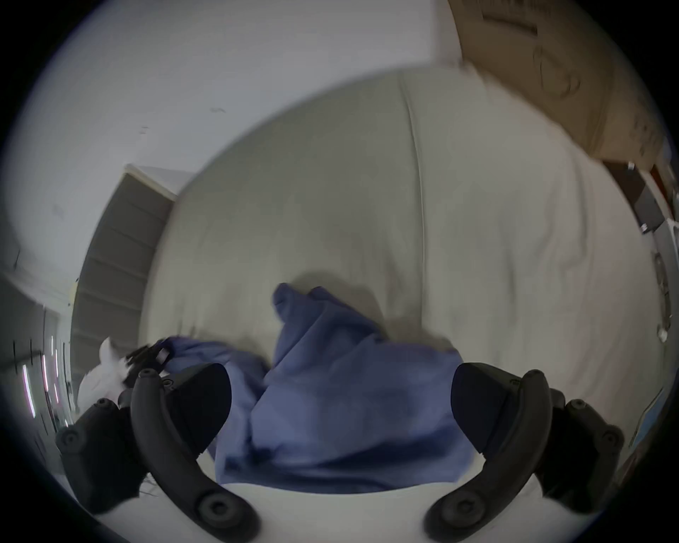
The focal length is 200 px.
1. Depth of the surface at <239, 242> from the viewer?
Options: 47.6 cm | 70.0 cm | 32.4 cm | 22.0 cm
32.4 cm
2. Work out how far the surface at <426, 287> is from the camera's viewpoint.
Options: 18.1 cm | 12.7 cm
18.1 cm
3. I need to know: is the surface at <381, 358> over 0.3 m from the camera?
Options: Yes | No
No
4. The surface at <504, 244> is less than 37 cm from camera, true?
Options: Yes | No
Yes
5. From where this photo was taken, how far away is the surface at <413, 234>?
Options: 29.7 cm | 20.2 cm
20.2 cm
